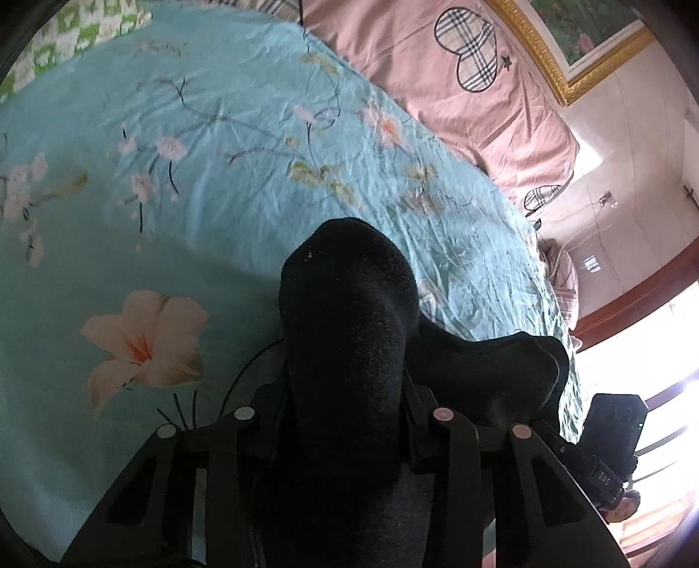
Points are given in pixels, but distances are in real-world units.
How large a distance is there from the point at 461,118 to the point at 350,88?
0.300 m

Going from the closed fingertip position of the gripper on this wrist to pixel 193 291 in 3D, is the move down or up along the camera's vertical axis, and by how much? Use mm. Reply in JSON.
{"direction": "up", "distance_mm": 35}

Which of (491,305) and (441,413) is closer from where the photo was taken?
(441,413)

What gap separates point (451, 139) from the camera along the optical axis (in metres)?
0.532

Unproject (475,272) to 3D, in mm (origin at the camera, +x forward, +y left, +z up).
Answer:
(337, -177, 26)

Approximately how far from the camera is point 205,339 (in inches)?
4.80

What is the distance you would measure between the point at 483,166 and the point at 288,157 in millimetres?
607

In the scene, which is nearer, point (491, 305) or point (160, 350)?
point (160, 350)

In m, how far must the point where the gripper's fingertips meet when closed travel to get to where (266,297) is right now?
0.059

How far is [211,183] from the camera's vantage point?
0.529 feet

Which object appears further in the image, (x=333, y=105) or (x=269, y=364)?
(x=333, y=105)

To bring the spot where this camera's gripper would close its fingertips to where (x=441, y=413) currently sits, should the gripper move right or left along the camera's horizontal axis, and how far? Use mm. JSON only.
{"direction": "right", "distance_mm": 32}

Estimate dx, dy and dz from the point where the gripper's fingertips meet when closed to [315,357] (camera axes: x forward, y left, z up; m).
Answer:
(-0.042, 0.010, 0.012)

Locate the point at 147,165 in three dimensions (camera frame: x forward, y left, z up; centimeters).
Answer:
(13.4, 13.8, 8.7)

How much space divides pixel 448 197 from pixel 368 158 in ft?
0.550

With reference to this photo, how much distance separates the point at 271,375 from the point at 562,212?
1.743 metres

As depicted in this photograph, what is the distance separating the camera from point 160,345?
10.6 cm

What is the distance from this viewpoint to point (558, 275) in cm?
132.2

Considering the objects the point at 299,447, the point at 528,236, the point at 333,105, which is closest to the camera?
the point at 299,447

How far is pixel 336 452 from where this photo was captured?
0.235 ft

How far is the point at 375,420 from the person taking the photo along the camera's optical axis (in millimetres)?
78

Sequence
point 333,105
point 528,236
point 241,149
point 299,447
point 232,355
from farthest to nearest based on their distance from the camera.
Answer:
point 528,236 > point 333,105 > point 241,149 > point 232,355 > point 299,447

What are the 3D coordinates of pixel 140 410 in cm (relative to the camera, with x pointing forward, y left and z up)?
(8.7, 9.4, -5.5)

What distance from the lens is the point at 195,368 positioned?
4.44 inches

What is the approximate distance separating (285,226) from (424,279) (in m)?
0.150

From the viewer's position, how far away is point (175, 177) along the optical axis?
0.145 metres

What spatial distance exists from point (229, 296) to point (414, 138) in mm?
457
